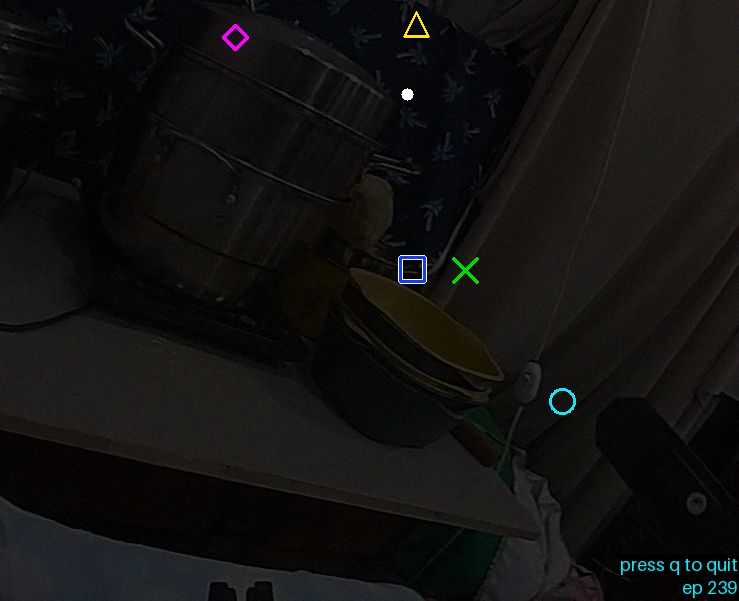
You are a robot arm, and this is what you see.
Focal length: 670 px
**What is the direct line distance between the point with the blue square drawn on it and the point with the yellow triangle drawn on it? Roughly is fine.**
43 centimeters.

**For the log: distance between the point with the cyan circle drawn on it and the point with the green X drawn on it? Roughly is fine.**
40 centimeters.

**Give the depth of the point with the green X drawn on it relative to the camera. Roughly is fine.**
121 centimeters.

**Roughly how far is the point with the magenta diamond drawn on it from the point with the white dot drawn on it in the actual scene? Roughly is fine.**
50 centimeters.

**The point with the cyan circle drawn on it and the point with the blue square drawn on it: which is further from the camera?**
The point with the cyan circle drawn on it.

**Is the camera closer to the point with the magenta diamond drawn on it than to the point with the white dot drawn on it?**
Yes.

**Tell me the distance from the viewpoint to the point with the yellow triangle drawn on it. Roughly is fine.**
109 centimeters.

